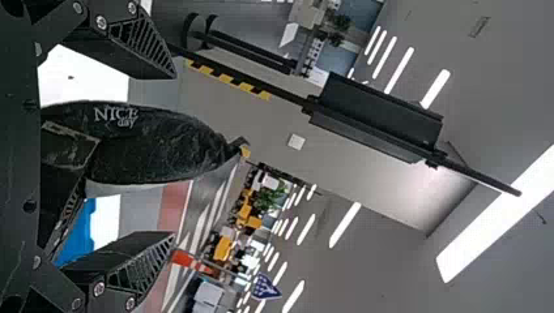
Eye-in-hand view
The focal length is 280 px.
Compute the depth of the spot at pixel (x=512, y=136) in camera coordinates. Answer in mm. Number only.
2192

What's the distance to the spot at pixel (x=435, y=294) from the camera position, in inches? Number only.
88.7

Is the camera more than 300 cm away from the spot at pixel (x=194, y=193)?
yep

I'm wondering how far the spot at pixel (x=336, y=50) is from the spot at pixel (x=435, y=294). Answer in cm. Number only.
1090.1

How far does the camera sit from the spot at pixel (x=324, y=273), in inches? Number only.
203.2

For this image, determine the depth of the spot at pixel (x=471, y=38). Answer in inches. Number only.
141.8

